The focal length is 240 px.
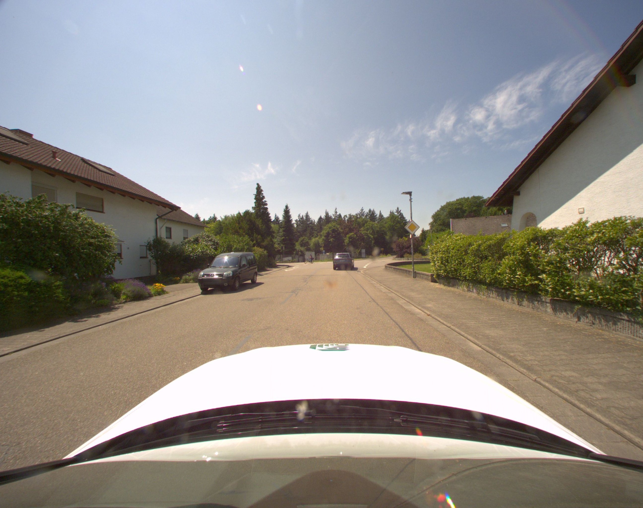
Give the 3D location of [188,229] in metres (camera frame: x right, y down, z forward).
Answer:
(-17.18, -2.83, 30.04)

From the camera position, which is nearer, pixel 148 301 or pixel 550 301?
pixel 550 301

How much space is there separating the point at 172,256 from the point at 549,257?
18.5m

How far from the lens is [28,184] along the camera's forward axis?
9.91m

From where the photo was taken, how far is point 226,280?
10438 millimetres

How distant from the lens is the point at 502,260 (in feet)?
20.4

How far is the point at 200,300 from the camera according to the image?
892 centimetres

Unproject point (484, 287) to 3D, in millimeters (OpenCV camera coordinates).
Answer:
(4761, 1033, 7240)

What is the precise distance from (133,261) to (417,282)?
17.5 m

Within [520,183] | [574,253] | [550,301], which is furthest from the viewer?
[520,183]

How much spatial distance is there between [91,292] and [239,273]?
5.05m

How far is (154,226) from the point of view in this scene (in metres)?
17.8

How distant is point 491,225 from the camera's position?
40413 mm

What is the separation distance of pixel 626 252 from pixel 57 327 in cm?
1152

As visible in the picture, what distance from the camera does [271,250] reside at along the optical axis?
3300 centimetres

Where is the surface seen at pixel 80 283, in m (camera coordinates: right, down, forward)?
(-8.41, 1.05, 8.25)

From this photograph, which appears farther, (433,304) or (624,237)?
(433,304)

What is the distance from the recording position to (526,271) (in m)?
5.72

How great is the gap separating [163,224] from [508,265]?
29428mm

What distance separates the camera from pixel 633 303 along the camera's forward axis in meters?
3.80

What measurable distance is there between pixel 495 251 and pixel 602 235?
3.40 metres

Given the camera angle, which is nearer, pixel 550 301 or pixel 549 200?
pixel 550 301

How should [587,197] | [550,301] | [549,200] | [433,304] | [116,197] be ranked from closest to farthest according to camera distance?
1. [550,301]
2. [433,304]
3. [587,197]
4. [549,200]
5. [116,197]
